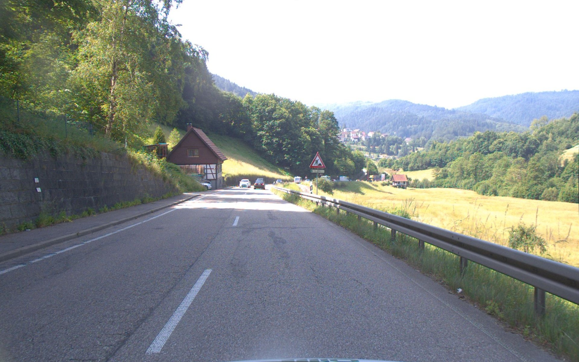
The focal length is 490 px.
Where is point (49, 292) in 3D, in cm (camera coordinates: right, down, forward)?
(-325, 144, 646)

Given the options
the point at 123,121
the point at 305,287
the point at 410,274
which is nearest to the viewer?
the point at 305,287

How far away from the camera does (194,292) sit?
6.58 m

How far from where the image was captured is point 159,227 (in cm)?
1528

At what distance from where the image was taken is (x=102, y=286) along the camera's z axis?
6.77 meters

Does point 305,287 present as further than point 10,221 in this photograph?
No

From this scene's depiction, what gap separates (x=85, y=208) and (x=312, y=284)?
42.3 feet

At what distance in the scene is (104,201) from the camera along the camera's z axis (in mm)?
19843

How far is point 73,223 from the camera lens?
14872 mm

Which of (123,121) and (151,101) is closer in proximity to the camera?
(151,101)

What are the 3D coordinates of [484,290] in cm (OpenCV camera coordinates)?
(240, 135, 615)

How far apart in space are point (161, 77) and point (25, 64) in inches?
451

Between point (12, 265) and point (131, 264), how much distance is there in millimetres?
1994

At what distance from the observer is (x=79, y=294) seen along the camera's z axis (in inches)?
249

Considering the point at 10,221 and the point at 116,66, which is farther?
the point at 116,66

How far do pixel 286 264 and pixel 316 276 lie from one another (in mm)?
1112

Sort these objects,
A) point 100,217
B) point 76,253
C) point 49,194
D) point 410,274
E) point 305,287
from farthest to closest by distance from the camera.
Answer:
1. point 100,217
2. point 49,194
3. point 76,253
4. point 410,274
5. point 305,287

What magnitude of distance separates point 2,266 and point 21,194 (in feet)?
17.7

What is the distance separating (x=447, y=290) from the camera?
6.73 metres

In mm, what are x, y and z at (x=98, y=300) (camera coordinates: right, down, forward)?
(-2470, 1470, 6142)

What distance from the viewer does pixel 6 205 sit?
1224 centimetres

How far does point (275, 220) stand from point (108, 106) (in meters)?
27.8

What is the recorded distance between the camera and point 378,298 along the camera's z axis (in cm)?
629
